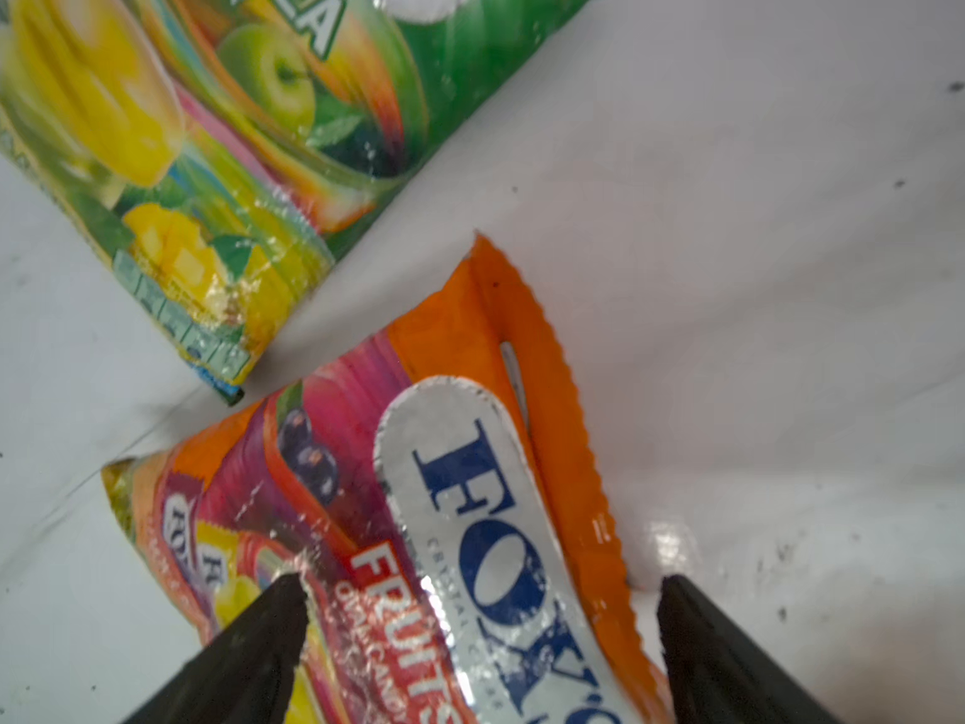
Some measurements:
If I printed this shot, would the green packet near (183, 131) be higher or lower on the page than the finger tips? higher
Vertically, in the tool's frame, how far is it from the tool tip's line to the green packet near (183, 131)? 8.9 centimetres up
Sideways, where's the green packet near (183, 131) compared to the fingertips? 7.0 centimetres left
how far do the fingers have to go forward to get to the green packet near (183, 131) 4.7 centimetres
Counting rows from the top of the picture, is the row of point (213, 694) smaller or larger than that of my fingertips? larger
